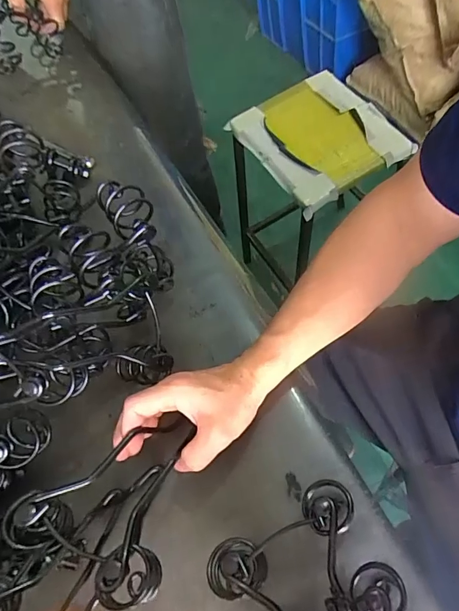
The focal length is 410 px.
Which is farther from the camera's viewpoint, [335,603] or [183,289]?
[183,289]

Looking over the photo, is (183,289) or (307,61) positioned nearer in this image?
(183,289)

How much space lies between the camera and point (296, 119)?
93.8 cm

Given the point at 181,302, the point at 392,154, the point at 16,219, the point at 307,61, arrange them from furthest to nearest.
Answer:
the point at 307,61 → the point at 392,154 → the point at 16,219 → the point at 181,302

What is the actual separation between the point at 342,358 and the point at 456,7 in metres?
1.178

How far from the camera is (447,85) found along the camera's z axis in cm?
131.4

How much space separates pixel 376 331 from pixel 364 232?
196 millimetres

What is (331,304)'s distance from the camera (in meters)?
0.390

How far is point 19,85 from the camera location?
76.3 centimetres

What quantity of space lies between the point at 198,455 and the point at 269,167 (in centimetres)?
68.3

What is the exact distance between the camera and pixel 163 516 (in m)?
0.394

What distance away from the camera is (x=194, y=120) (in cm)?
112.0

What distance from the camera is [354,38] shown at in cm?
164.9

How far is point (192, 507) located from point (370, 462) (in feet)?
0.756

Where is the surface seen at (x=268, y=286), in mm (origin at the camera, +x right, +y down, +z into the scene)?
(141, -62, 1387)

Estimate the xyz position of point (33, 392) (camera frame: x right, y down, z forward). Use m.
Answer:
(-0.158, 0.073, 0.358)

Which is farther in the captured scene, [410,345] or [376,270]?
[410,345]

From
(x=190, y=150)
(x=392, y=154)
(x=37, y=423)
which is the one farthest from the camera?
(x=190, y=150)

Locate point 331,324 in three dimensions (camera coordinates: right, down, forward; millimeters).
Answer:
(104, 20, 402)

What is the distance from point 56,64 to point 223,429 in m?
0.707

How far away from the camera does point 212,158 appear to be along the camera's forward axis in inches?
57.38

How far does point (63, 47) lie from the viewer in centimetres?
73.8

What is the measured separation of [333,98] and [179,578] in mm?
983
